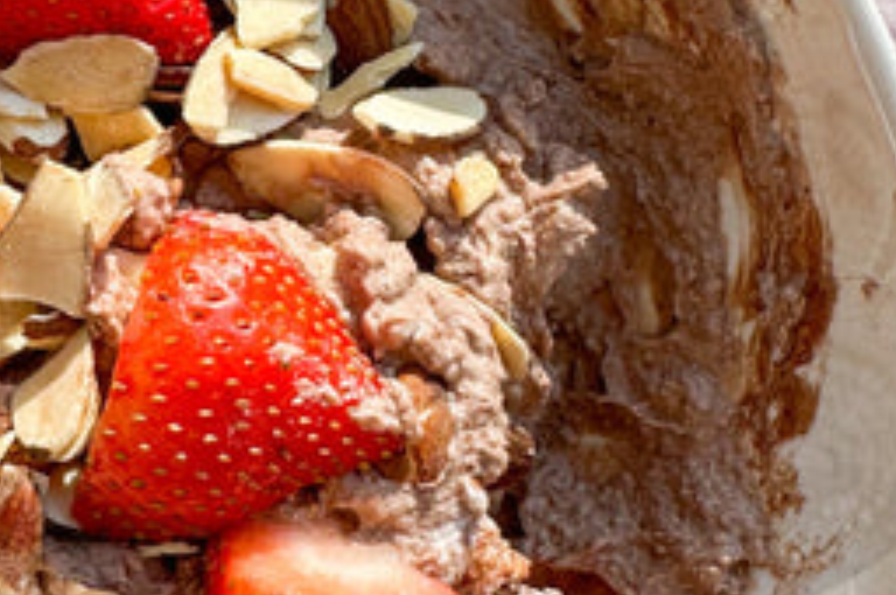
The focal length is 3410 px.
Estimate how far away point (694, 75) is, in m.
0.367
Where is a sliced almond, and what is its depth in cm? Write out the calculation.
Location: (330, 183)
Edges: (232, 162), (425, 204)
Size in the image = sqrt((425 - 232)**2 + (204 - 162)**2) = 198 px
Physical size ~ 2.1 cm
Distance from the camera = focal length * physical size / size in the image = 3410 * 2.1 / 198 = 36.2 cm
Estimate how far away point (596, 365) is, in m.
0.382
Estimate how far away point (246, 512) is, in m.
0.349
